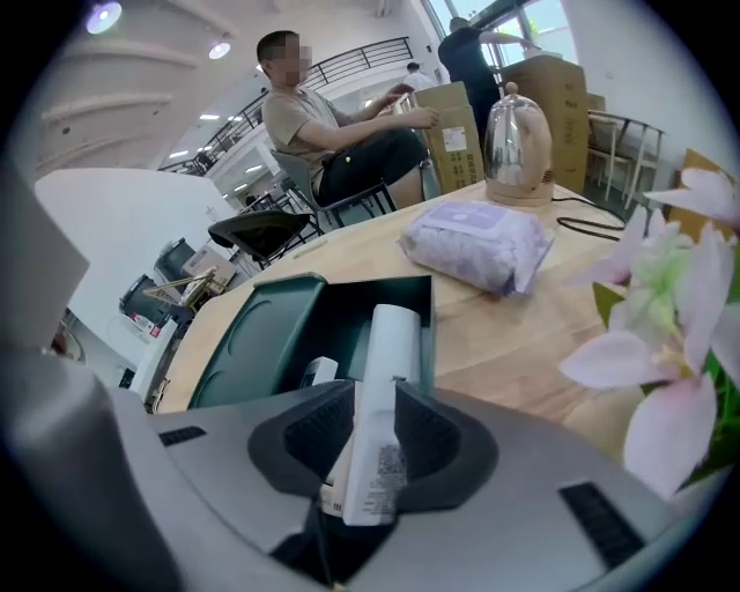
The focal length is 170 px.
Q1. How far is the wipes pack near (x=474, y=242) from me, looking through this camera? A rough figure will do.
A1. The camera sees the wipes pack near (x=474, y=242) at a depth of 16 cm.

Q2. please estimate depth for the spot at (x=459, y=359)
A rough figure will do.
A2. From the viewpoint of this photo, the spot at (x=459, y=359) is 16 cm away.

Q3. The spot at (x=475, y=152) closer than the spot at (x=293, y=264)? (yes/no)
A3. No.

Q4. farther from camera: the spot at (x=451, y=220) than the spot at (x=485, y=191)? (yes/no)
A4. No.

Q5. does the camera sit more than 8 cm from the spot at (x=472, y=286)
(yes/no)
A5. Yes.

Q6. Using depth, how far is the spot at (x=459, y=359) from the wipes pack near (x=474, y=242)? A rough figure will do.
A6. Measured in 3D, the distance from the spot at (x=459, y=359) to the wipes pack near (x=474, y=242) is 12 cm.

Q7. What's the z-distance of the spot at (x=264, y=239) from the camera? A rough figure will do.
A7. The distance between the lens and the spot at (x=264, y=239) is 77 cm.

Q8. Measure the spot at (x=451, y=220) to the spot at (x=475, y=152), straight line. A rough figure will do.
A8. The direct distance between the spot at (x=451, y=220) and the spot at (x=475, y=152) works out to 80 cm.

